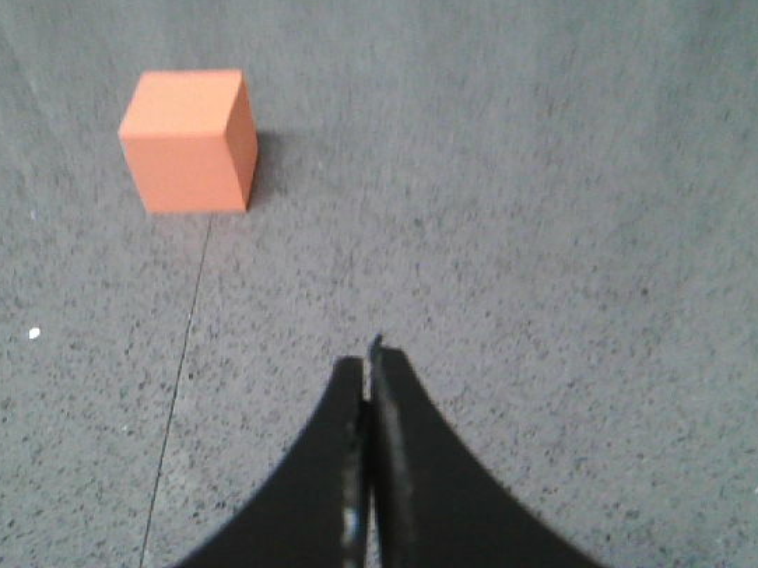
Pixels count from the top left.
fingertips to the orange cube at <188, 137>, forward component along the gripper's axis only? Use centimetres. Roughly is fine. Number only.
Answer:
27
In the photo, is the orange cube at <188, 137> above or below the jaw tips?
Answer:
above
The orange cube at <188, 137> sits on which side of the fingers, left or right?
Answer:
left
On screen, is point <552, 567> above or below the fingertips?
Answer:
below
